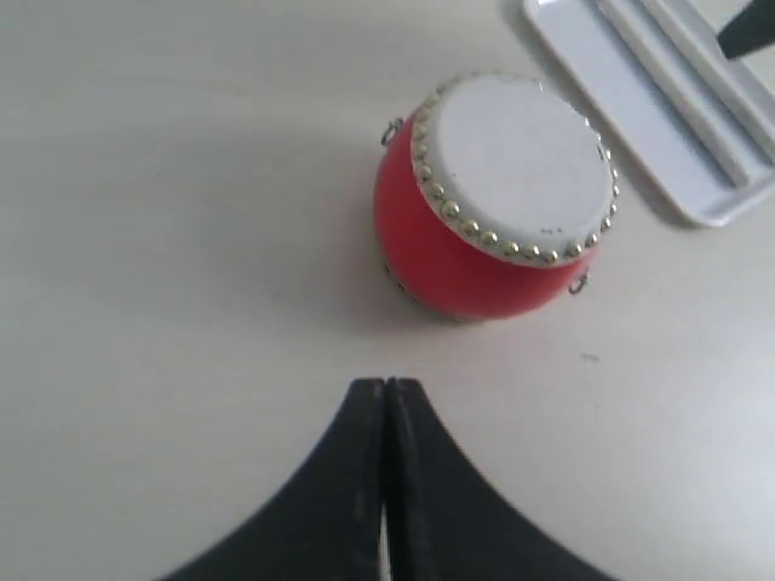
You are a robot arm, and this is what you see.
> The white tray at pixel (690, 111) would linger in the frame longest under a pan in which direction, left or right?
right
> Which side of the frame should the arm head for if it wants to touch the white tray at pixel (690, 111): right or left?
right
